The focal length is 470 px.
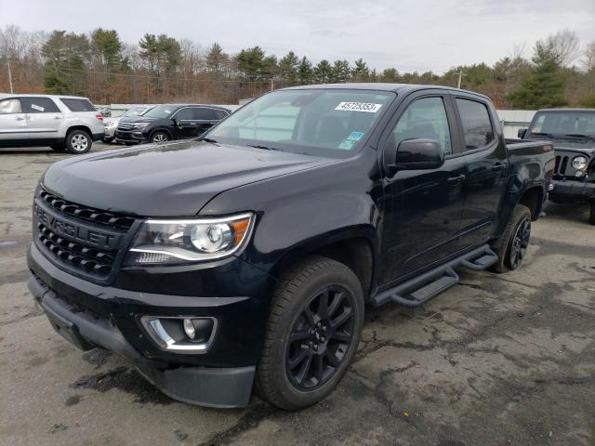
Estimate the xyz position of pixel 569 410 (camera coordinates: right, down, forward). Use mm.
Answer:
(1591, 1096, 2748)

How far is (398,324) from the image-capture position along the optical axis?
3.78 metres

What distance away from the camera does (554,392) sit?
2926 millimetres

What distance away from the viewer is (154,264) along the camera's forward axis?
2072mm

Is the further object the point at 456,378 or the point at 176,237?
the point at 456,378

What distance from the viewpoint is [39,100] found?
13758mm

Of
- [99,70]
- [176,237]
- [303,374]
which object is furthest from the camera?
[99,70]

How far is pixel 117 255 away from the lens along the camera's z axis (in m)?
2.12

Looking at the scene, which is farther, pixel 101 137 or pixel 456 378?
pixel 101 137

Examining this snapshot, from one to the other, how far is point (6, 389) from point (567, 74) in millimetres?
59079

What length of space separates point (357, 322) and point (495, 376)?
1.06 metres

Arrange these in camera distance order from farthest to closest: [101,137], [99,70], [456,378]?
[99,70], [101,137], [456,378]

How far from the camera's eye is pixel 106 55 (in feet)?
201

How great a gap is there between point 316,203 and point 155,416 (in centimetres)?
144

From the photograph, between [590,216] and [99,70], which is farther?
[99,70]

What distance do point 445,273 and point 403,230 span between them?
0.92 m

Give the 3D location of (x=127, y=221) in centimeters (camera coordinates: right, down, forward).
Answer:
(-77, -1, 213)

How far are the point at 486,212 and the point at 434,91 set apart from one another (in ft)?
4.07

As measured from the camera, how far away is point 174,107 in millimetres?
16250

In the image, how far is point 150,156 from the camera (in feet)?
9.50

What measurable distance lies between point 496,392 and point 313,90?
2.52m

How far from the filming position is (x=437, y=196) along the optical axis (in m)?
3.35

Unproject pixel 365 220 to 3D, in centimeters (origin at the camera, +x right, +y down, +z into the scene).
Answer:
(39, -1, 270)
